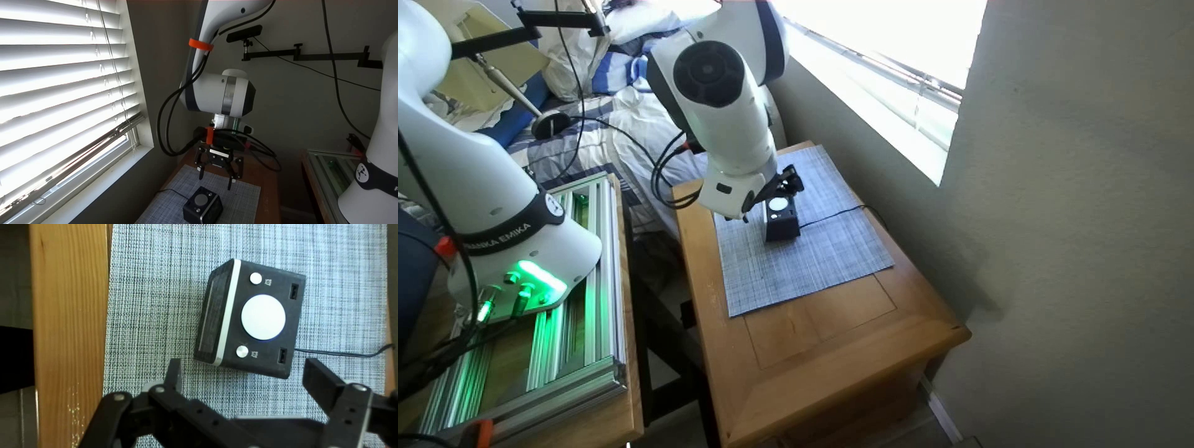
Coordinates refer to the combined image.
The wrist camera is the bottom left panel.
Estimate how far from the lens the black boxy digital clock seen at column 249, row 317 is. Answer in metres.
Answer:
~0.200 metres
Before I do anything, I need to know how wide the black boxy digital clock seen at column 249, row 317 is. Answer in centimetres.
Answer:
~10.0 centimetres
